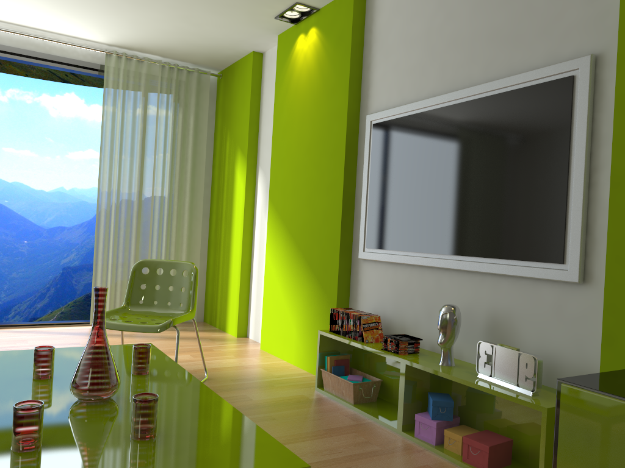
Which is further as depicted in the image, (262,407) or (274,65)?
(274,65)

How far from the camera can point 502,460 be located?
2322 millimetres

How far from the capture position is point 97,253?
507cm

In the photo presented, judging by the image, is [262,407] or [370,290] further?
[370,290]

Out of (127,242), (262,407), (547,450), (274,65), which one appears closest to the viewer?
(547,450)

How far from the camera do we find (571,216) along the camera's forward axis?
225 cm

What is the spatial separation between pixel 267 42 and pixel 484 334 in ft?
10.7

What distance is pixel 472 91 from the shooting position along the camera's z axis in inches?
108

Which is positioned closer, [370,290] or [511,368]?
[511,368]

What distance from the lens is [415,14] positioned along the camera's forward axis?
3.20m

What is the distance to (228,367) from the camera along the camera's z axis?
3.85m

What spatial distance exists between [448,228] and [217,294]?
3.13m

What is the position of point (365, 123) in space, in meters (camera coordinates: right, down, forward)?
(0.35, -0.73, 3.58)

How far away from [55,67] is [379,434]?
4.35 m

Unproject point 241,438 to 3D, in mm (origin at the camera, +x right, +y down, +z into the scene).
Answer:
(-215, 619, 1637)

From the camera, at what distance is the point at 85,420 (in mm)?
1709

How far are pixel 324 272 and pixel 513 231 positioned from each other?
1519mm

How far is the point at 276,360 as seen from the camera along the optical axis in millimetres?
4152

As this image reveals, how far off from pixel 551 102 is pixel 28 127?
10339 millimetres

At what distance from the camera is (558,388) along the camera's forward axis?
64.2 inches

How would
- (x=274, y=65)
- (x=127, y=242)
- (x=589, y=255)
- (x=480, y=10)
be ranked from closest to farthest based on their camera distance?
(x=589, y=255) → (x=480, y=10) → (x=274, y=65) → (x=127, y=242)

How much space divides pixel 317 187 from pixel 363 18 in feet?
3.88

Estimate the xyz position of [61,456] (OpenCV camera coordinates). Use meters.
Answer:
(-0.67, 0.59, 1.44)
